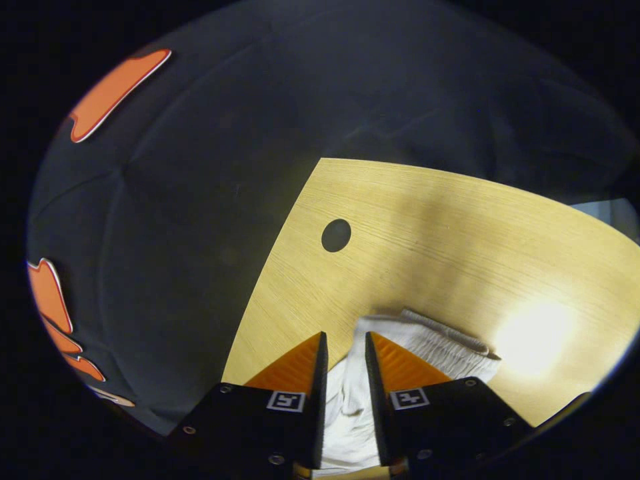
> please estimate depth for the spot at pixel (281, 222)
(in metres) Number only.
0.412
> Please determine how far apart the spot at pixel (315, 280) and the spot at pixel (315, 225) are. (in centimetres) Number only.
10.6
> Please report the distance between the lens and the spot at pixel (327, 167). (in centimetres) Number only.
40.0
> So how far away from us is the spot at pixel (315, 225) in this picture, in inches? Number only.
14.2
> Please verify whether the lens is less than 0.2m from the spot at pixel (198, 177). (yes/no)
no
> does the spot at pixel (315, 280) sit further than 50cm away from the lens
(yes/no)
no
